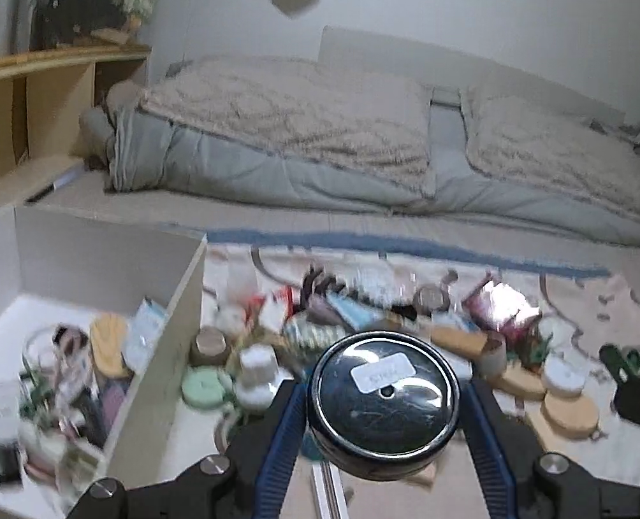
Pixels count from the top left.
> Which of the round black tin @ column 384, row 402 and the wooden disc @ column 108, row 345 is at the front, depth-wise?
The round black tin sits closer.
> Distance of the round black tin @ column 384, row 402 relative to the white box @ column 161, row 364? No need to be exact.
My estimate is 0.20 m.
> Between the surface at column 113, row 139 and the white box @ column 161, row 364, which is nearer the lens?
It's the white box @ column 161, row 364.
